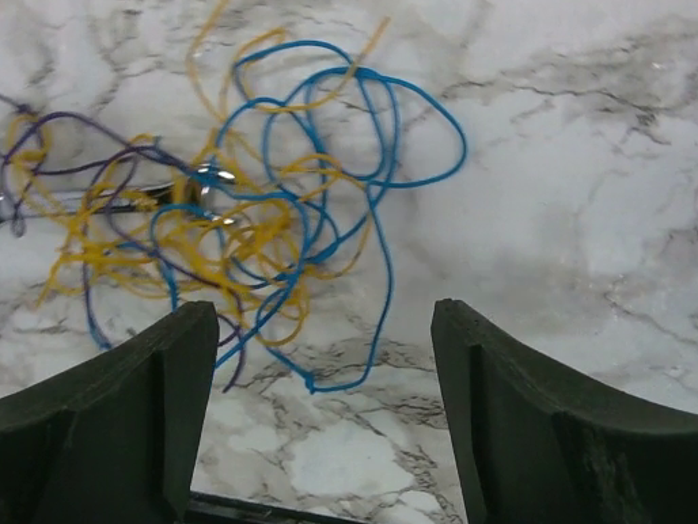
(1) Taking the spot at (670, 12) as the reference, how far behind it is the spot at (182, 128) in depth? Measure in cm.
Solution: 5.0 centimeters
(2) How far is the spot at (292, 136) from the spot at (302, 232)? Measure in cm.
Solution: 4.0 centimeters
(3) What's the distance to the spot at (292, 136) from the camera position? Measure in cm.
Solution: 21.7 centimeters
(4) Quick one: depth of the spot at (594, 276)? Measure in cm.
Solution: 20.4 centimeters
